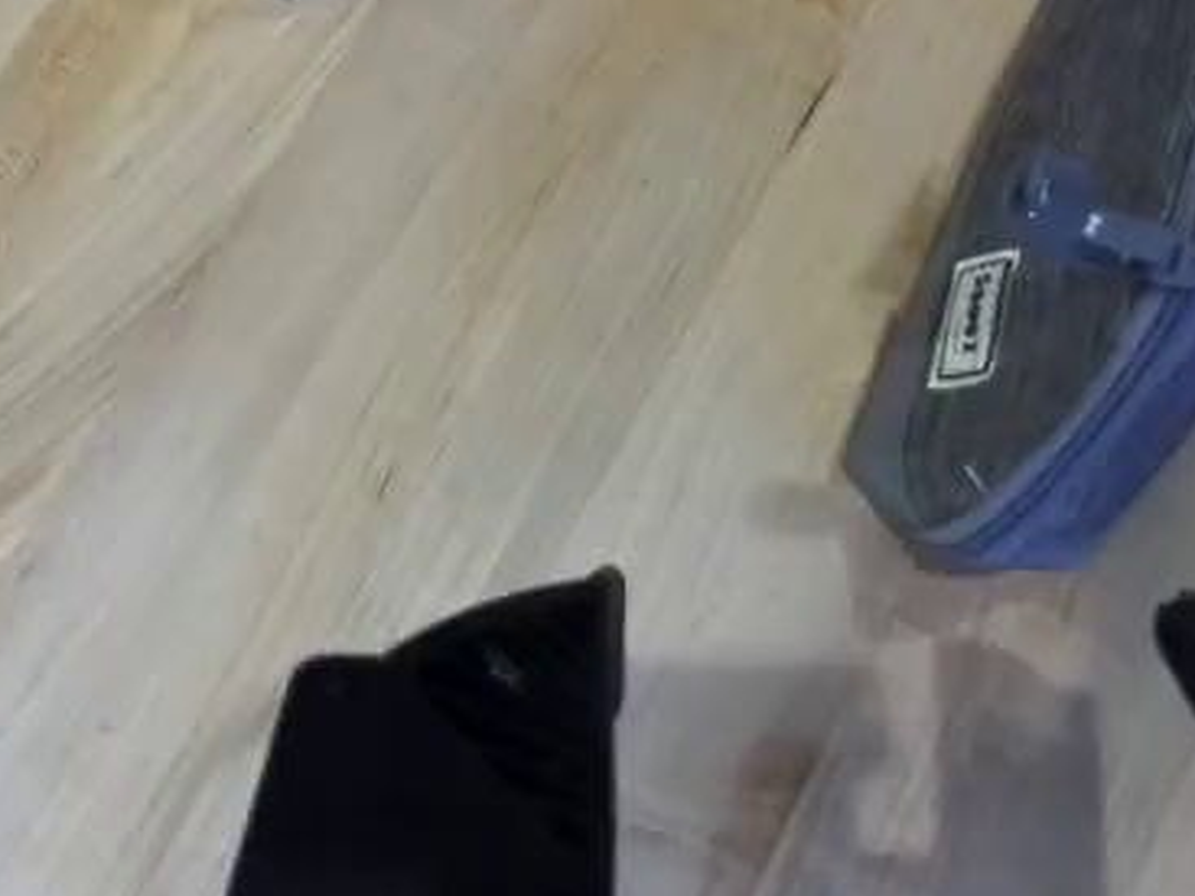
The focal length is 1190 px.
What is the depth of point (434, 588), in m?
0.34
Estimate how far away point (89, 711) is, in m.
0.33
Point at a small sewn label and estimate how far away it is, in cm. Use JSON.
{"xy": [981, 281], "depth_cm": 30.7}
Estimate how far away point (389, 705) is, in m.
0.16
